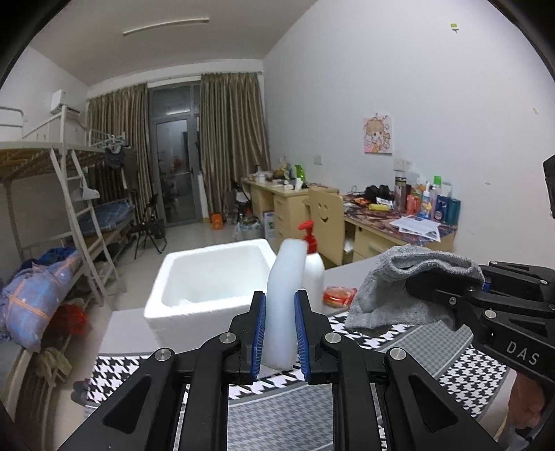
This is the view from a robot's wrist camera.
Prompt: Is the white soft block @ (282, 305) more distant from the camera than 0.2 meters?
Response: No.

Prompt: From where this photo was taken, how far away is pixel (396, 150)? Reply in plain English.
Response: Along the camera's viewing axis, pixel (396, 150) is 1.25 meters out.

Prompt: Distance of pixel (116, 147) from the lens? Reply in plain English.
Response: The distance between the camera and pixel (116, 147) comes out to 1.95 meters.

